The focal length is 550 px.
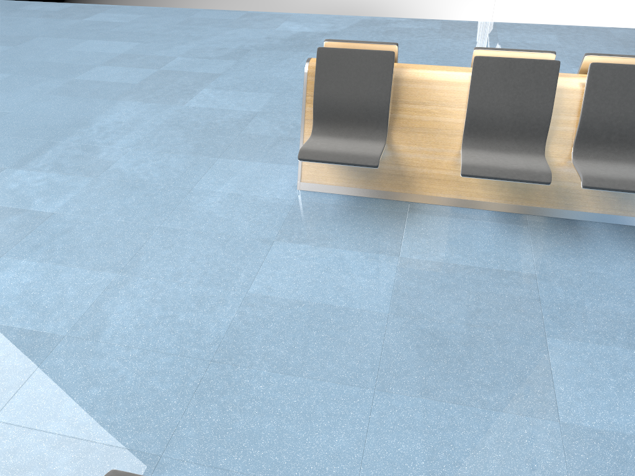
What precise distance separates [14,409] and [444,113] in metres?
2.80

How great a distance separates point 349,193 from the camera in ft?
12.1

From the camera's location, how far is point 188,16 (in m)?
8.24

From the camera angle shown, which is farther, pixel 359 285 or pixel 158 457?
pixel 359 285

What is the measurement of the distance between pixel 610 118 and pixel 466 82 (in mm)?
850

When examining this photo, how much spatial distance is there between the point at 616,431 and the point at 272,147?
3.06 metres

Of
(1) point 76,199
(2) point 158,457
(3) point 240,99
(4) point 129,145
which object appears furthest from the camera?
(3) point 240,99

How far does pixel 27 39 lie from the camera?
23.5ft

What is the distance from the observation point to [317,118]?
359cm

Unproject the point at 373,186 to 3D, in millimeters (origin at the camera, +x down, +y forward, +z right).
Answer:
(-345, 3660, 369)

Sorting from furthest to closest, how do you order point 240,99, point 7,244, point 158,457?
point 240,99 > point 7,244 > point 158,457

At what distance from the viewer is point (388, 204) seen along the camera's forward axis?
3601 millimetres

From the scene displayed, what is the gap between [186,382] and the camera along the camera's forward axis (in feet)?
7.76

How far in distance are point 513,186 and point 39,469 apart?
2930 mm

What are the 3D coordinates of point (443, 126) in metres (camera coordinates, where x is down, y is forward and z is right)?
(-0.71, 3.48, 0.80)

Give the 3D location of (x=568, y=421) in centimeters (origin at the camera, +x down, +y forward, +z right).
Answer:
(73, 219, 100)

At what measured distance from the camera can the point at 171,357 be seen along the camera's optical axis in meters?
2.48

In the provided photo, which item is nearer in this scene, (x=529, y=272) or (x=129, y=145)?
(x=529, y=272)

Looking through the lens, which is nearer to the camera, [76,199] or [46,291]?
[46,291]

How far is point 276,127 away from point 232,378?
2.77 meters

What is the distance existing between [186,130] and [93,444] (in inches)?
120

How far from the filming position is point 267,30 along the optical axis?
7513 mm

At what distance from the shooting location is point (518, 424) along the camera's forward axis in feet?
7.15
